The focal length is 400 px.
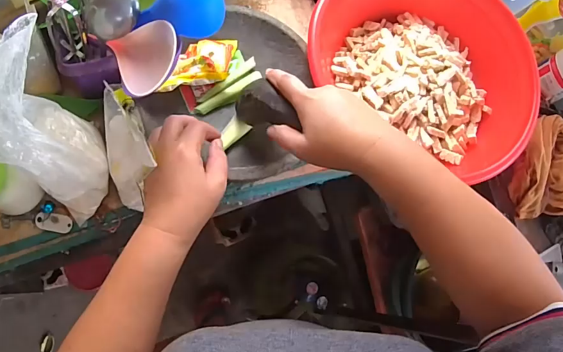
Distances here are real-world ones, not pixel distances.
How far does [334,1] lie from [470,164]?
11.27 inches

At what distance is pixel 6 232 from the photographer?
40.3 cm

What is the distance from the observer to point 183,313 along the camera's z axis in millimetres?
1248

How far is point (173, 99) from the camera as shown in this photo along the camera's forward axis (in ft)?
1.522

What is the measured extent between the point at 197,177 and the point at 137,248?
84 mm

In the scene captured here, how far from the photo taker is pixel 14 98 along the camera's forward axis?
10.81 inches

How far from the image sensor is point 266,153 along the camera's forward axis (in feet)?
1.496

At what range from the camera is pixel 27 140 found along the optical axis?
0.285 m

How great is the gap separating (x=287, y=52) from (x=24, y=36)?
1.099 ft

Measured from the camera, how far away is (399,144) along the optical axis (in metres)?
0.314

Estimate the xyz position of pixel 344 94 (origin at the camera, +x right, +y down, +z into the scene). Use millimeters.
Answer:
(57, -73, 348)

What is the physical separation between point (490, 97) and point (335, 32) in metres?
0.261

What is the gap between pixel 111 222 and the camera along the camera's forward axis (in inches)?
17.24

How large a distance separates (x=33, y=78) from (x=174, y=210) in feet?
0.822

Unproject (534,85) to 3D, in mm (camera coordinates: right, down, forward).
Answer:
(361, -130, 465)

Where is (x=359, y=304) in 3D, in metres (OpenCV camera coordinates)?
(0.260, 0.409, 1.212)

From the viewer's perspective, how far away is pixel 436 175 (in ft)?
0.977
